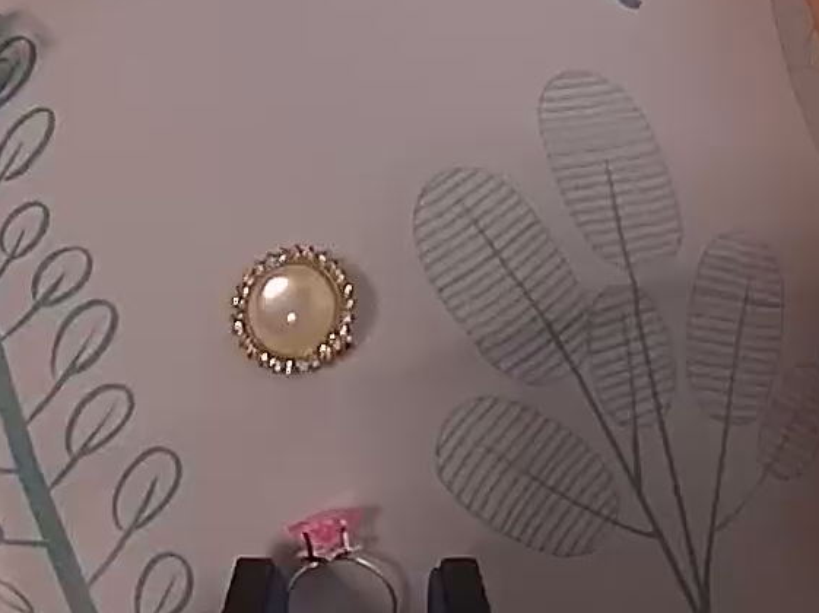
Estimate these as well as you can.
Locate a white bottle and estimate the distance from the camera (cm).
This photo doesn't show any white bottle.
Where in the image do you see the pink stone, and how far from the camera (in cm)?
x=336, y=599, 13.4 centimeters
